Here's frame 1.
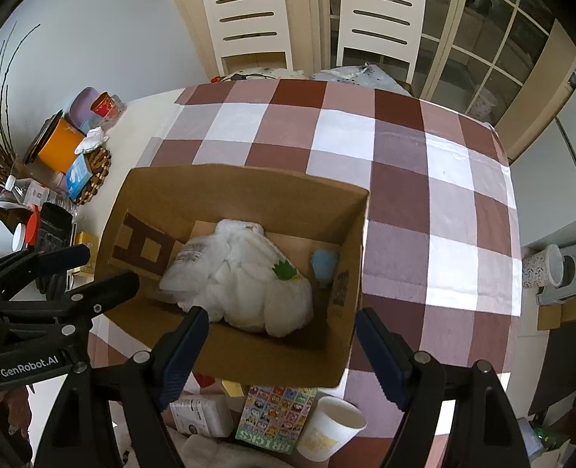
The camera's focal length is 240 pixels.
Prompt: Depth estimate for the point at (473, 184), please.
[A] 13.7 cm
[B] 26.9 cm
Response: [B] 26.9 cm

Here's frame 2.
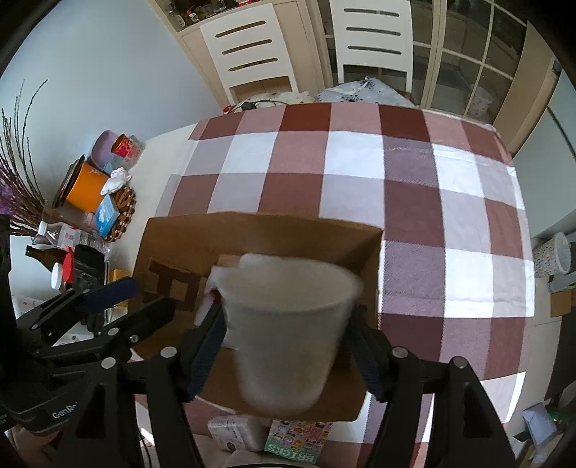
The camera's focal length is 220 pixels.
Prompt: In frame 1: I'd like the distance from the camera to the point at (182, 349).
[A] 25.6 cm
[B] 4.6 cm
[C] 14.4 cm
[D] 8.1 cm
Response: [D] 8.1 cm

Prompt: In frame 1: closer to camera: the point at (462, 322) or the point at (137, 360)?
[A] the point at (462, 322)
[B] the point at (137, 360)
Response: [B] the point at (137, 360)

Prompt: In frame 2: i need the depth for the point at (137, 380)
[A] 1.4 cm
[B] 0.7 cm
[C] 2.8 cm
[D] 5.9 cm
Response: [D] 5.9 cm

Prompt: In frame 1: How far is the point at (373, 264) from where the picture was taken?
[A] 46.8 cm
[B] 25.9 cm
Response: [B] 25.9 cm

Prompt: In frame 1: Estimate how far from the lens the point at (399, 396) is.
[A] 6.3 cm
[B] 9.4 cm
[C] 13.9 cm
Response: [A] 6.3 cm

